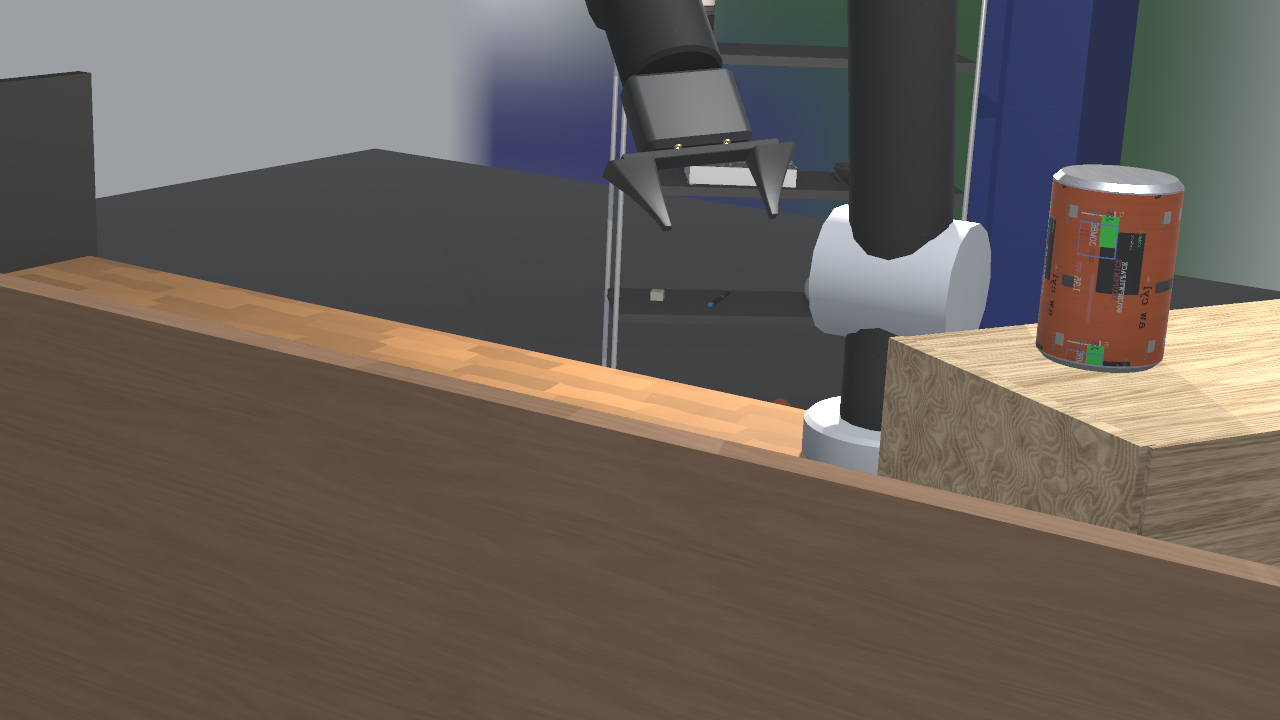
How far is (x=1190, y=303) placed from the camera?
541.2 centimetres

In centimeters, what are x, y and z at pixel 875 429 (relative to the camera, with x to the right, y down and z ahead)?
(19.0, 5.6, 149.3)

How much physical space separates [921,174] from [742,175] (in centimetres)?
171.7

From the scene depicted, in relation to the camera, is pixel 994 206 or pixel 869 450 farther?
pixel 994 206

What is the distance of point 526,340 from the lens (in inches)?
184.58

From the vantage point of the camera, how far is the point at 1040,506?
3.310 ft

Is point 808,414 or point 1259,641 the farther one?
point 808,414

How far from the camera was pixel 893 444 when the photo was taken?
1127mm

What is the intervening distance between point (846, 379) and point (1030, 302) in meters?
2.328

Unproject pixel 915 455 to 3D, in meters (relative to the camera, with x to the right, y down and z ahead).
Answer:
(0.165, 0.057, 1.108)

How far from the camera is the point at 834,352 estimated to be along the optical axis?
4.711 meters

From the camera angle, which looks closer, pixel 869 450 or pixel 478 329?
pixel 869 450

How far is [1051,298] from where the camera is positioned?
1.077 m

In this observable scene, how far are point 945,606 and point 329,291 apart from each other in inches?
174.86

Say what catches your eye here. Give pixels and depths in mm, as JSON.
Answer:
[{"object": "can", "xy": [1109, 267], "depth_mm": 1048}]

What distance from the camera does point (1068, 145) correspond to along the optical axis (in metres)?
3.637

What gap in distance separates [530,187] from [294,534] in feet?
19.028

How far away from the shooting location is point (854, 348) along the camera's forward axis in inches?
58.78
